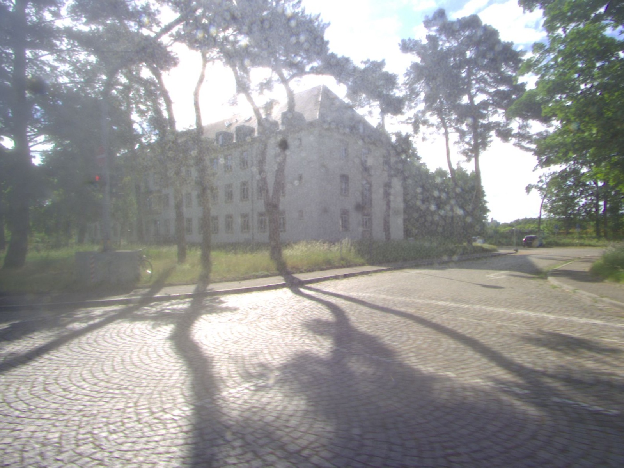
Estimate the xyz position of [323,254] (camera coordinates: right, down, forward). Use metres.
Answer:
(0.57, 0.94, 18.35)

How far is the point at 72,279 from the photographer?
39.2 feet

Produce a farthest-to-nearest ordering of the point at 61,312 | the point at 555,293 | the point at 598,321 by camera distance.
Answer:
1. the point at 555,293
2. the point at 61,312
3. the point at 598,321

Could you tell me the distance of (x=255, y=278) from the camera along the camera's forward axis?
1391cm

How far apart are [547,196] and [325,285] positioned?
8121 centimetres

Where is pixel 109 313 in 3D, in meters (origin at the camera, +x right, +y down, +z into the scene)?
(-4.20, 1.58, 8.10)

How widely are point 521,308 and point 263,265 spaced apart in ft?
32.1

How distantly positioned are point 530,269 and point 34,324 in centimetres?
1893

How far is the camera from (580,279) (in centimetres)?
1248

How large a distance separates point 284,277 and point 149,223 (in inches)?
2017

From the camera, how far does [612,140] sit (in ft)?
44.5

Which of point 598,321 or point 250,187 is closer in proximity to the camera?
point 598,321

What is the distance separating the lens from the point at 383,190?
45562 mm

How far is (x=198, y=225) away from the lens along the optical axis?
50819 mm

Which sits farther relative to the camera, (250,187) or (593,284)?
(250,187)

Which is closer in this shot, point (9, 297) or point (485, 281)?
point (9, 297)

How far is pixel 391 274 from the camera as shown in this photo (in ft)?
50.7

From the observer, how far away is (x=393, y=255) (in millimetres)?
21853

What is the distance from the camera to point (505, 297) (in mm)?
9435

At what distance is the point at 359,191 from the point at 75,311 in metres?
35.5

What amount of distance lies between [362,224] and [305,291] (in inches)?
1254

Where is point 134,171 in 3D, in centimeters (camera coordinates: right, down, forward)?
(-898, -307, 1990)

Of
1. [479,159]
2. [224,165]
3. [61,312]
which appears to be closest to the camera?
[61,312]
